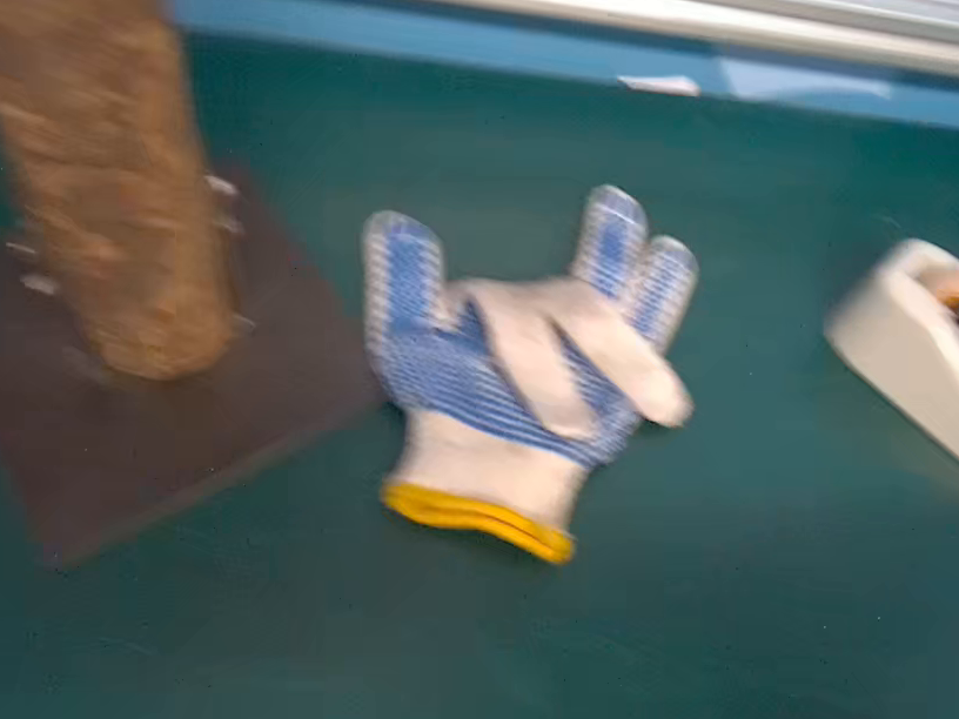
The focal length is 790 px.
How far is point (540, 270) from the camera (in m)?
0.383
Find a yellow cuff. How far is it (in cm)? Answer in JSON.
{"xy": [436, 509], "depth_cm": 30.1}
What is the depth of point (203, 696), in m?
0.264
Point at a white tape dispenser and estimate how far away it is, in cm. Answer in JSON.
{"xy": [930, 328], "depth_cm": 37.3}
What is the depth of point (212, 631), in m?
0.274
